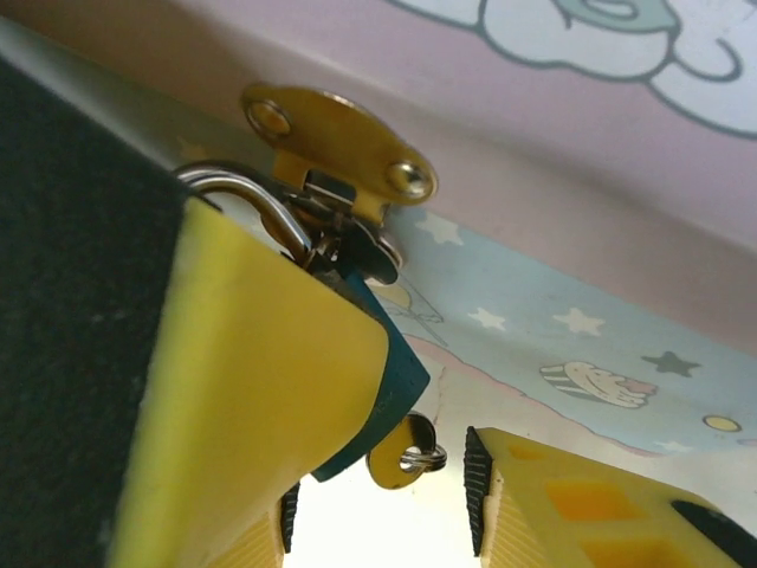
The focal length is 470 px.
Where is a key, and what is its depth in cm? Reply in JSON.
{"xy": [396, 459], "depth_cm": 8.1}
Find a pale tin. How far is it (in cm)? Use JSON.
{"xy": [568, 320], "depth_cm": 7.4}
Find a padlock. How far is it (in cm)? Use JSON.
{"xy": [396, 385], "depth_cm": 7.1}
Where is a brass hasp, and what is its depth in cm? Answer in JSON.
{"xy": [337, 142], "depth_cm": 5.4}
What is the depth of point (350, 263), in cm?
7.0
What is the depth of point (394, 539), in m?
0.148
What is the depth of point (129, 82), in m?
0.061
